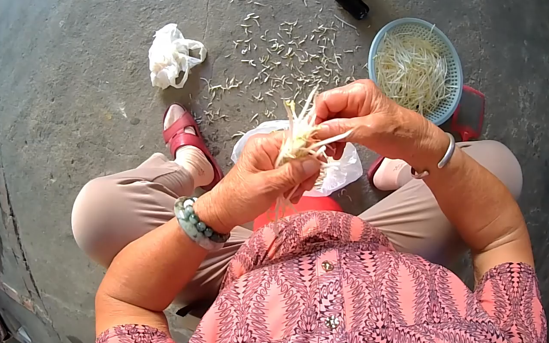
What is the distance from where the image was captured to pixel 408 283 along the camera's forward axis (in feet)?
0.743

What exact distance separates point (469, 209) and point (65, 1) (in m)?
1.342

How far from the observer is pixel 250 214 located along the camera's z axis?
0.246 metres

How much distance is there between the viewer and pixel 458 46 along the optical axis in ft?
2.118

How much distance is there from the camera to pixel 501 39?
0.635 metres

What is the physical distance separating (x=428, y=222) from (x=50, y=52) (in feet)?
4.236

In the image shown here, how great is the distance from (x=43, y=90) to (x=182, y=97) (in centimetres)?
68.5

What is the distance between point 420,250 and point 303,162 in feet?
0.953

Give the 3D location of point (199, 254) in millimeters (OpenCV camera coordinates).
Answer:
(-81, 92, 272)

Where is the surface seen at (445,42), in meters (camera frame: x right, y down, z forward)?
(0.474, -0.338, 0.549)

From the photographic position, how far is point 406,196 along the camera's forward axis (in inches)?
15.65

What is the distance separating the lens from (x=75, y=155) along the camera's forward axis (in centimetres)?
75.0

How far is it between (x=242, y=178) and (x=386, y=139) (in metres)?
0.137

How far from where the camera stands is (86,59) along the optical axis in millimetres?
680

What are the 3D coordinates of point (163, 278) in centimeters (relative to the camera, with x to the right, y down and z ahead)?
(-12.2, 12.1, 26.0)

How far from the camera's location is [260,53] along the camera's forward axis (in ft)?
2.176

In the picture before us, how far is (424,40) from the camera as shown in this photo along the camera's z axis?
1.925ft

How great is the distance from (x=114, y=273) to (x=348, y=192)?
2.037 ft
